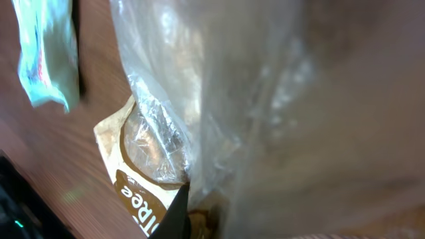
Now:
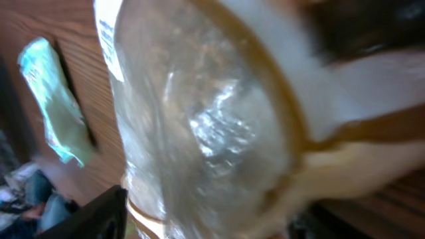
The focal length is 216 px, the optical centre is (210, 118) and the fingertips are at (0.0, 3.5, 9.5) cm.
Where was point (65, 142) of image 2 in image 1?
[55, 78]
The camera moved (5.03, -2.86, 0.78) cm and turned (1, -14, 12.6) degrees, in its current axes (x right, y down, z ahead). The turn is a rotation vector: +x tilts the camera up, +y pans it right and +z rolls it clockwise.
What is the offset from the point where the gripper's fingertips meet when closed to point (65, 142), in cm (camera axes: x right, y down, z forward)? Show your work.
Same point in image 1: (55, 78)
Lens distortion: small
Without the rotation = (55, 78) rotated by (-1, 14, -12.6) degrees = (120, 112)
Parallax in x = 120 - 65 = 55 px
Pixels from centre = 120 - 210 = -90 px
Depth = (focal length * move right - pixels from centre * move ahead) / parallax = (216 * 5.03 - (-90) * 0.78) / 55 = (1086.48 - (-70.2)) / 55 = 1156.68 / 55 = 21.0 cm
Right of the camera = (x - centre x) * depth / focal length = (65 - 210) * 21.0 / 216 = -14.1 cm
Down from the camera = (y - centre y) * depth / focal length = (142 - 118) * 21.0 / 216 = 2.3 cm
From the fingertips = (right, down, depth) - fingertips = (-14.1, 2.3, 21.0) - (0.0, 3.5, 9.5) = (-14.1, -1.2, 11.5) cm
If I closed now, would that point be between the fingertips? no
